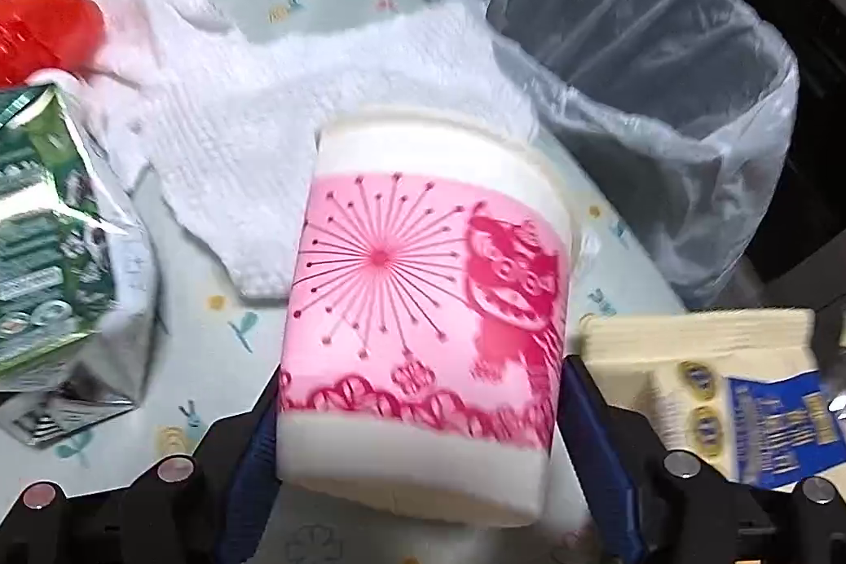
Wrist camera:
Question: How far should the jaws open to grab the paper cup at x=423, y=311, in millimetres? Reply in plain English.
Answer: The paper cup at x=423, y=311 measures 61 mm across.

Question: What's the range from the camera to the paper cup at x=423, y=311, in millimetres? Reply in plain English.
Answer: The distance between the lens and the paper cup at x=423, y=311 is 96 mm.

